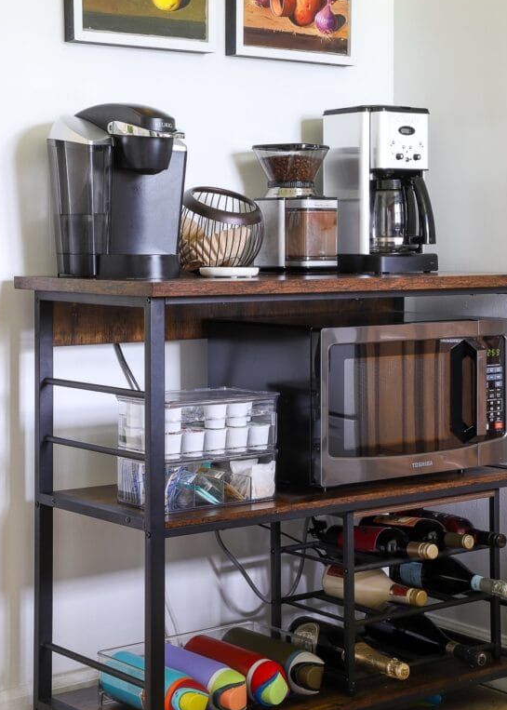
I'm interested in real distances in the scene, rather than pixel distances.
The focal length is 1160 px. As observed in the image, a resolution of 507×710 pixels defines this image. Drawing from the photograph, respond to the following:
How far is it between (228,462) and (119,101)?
2.75ft

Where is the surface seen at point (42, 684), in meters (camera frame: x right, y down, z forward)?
(-0.44, 0.68, 2.39)

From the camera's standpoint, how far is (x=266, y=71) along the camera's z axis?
273 centimetres

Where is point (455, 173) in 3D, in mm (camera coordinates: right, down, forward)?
(493, -443, 2826)

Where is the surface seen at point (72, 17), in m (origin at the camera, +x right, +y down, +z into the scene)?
(-0.37, -0.70, 2.40)

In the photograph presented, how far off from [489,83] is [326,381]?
91cm

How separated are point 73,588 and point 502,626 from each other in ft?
3.38

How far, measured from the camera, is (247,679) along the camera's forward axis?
229 centimetres

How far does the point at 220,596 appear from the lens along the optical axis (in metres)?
2.75

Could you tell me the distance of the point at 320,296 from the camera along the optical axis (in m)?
2.19

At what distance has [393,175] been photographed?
2.68 meters

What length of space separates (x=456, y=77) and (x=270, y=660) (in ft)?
4.73

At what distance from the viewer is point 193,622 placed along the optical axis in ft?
8.88

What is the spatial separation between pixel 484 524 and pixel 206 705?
3.09 feet

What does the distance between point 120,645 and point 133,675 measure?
0.35 metres

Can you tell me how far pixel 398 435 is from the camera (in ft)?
7.90

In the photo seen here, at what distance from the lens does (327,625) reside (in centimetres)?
256

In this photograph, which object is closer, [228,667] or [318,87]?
[228,667]

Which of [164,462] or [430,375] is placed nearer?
[164,462]

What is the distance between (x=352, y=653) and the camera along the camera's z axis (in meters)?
2.37

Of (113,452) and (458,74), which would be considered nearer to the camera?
(113,452)
